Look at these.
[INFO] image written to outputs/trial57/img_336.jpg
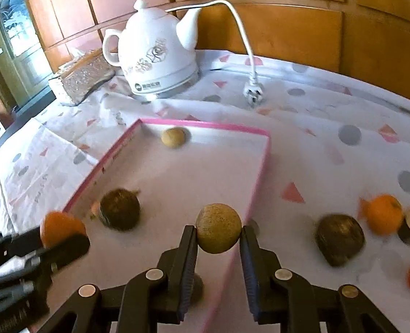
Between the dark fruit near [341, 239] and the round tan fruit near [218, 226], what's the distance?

Somewhere around 0.114 m.

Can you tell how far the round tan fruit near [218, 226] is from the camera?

Around 0.109 m.

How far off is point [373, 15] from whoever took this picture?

0.220 m, roughly.

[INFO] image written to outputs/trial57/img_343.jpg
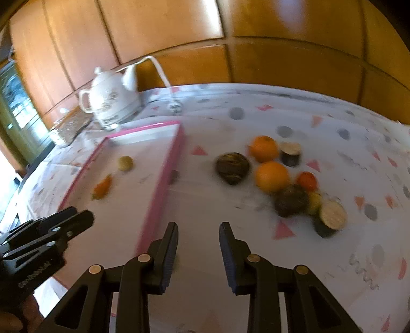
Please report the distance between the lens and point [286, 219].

It's roughly 0.163 m from the lens.

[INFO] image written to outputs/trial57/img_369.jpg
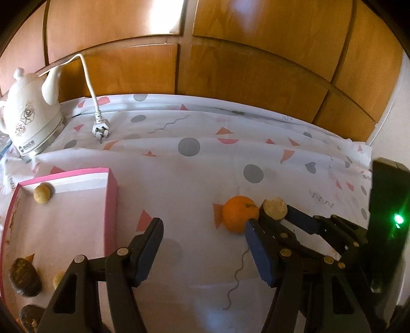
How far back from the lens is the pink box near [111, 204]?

That's 0.138 m.

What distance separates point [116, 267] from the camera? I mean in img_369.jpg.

Looks like 0.060 m.

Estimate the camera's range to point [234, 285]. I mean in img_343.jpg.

0.063 m from the camera.

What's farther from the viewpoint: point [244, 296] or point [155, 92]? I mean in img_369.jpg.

Point [155, 92] is deeper.

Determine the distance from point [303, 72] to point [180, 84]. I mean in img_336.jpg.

Roughly 0.229 m.

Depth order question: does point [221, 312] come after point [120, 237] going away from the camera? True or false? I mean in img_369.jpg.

false

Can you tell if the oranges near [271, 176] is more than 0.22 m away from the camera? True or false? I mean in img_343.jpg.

false

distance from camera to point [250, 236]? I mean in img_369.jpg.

I'd estimate 0.105 m.

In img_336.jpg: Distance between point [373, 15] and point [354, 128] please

It's about 0.217 m.

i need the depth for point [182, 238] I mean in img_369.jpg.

The camera is 0.148 m from point [182, 238].

